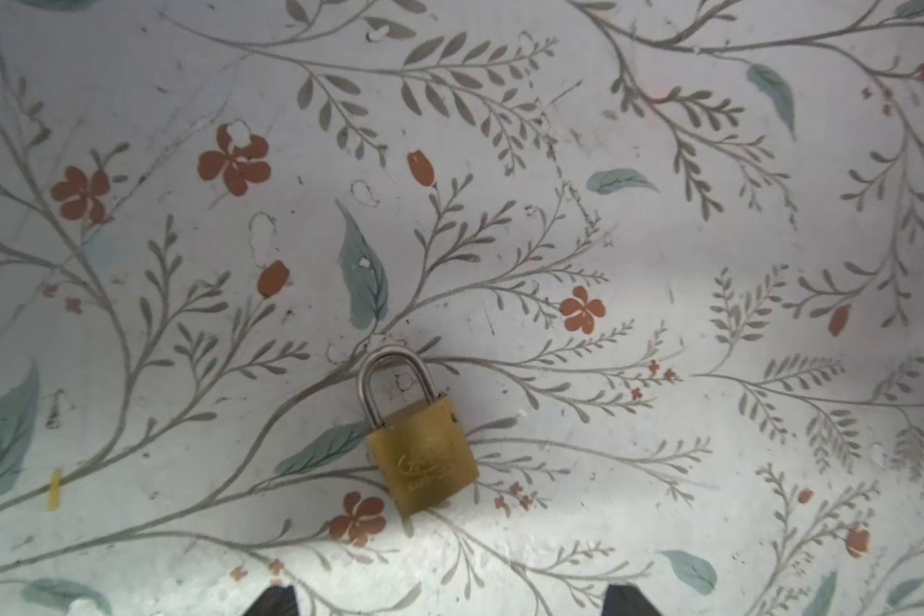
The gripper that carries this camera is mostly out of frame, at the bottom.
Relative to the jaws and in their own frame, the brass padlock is 1 cm to the left, 1 cm up and 4 cm forward.
